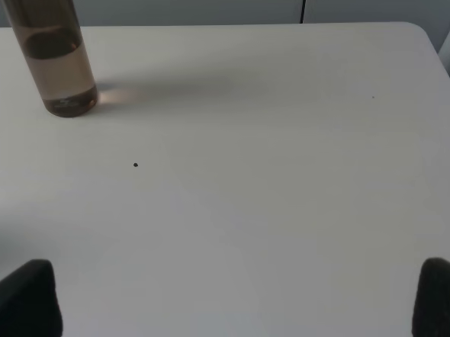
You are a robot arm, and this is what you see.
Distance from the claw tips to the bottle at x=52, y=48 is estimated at 418 millimeters.
